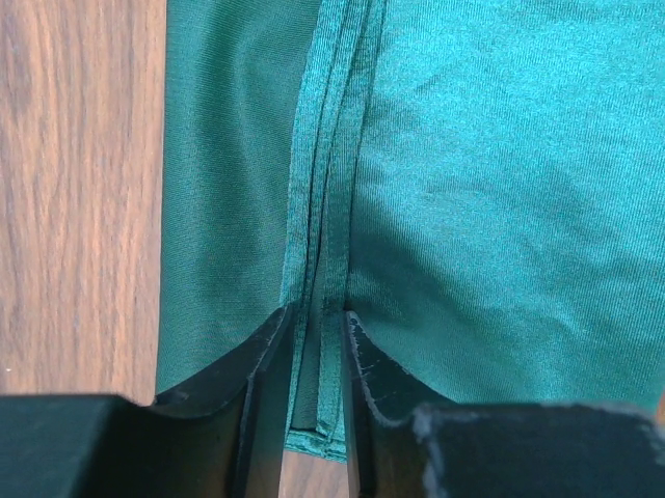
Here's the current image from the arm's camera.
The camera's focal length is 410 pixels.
From where the picture was taken, the spot at (619, 188) is about 0.120 m away.
Seen from the camera, the spot at (257, 176) lies at a depth of 0.140 m.
The direct distance between the spot at (267, 279) and the spot at (504, 302) works out to 0.083 m.
The image puts the spot at (504, 302) at a depth of 0.134 m.
